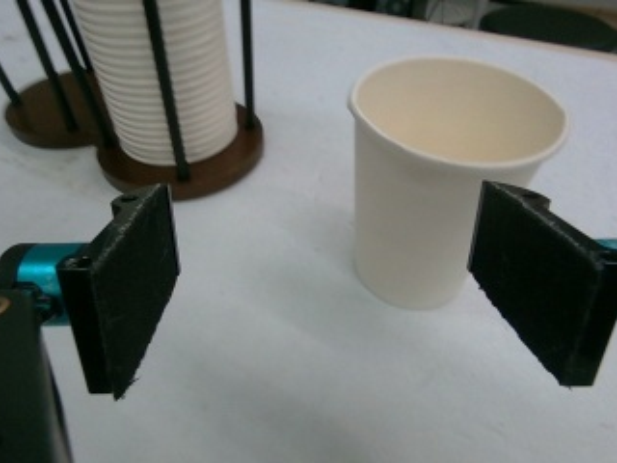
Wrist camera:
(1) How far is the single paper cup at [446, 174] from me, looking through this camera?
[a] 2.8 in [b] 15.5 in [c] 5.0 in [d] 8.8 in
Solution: c
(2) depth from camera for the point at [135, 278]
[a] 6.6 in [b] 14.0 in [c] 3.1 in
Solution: c
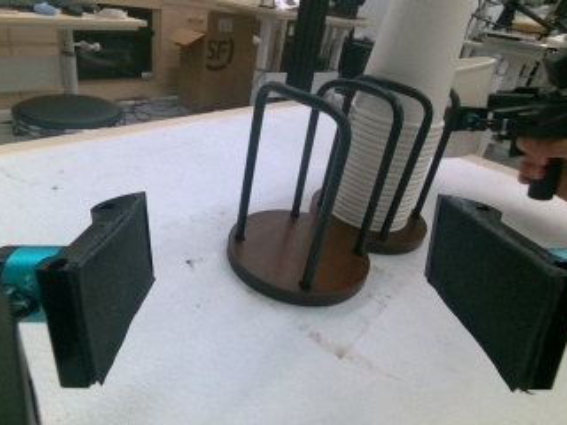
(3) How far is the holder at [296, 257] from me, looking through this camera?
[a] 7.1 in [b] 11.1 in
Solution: b
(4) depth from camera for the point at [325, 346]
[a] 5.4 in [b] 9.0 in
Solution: b
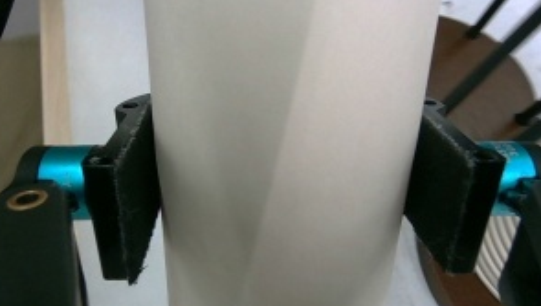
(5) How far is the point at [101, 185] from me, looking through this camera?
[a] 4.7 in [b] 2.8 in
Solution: b
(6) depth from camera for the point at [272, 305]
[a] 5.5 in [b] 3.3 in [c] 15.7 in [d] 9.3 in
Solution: b
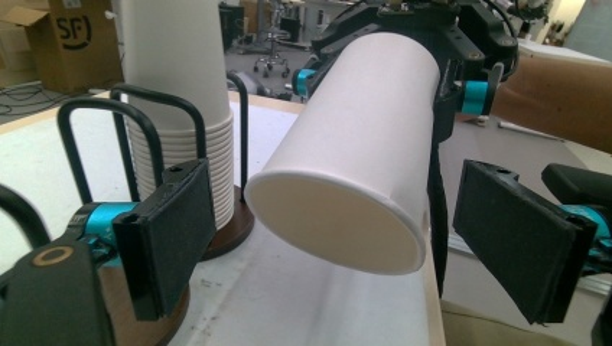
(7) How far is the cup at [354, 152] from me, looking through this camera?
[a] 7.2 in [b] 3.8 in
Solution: b
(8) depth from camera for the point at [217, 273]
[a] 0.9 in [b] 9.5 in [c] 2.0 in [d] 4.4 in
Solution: b
